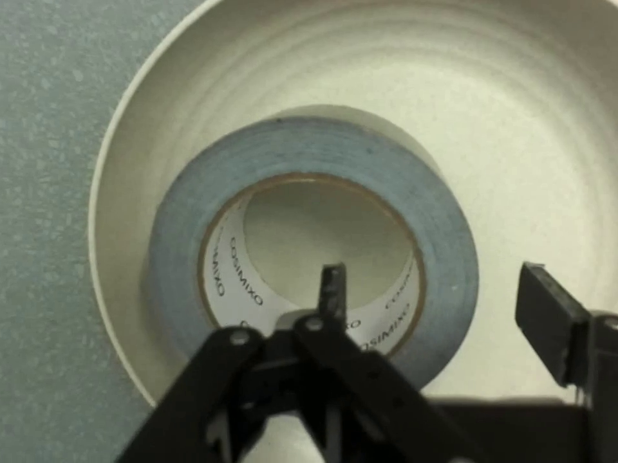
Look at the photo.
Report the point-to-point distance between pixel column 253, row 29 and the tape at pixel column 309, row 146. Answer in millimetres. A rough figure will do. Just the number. 61
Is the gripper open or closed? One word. Open
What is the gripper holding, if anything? Nothing visible
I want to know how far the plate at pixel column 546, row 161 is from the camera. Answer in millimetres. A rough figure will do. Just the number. 192
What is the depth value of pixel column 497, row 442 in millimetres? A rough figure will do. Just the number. 83
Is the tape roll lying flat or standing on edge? Lying flat
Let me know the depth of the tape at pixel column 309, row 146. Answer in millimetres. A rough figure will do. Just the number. 147
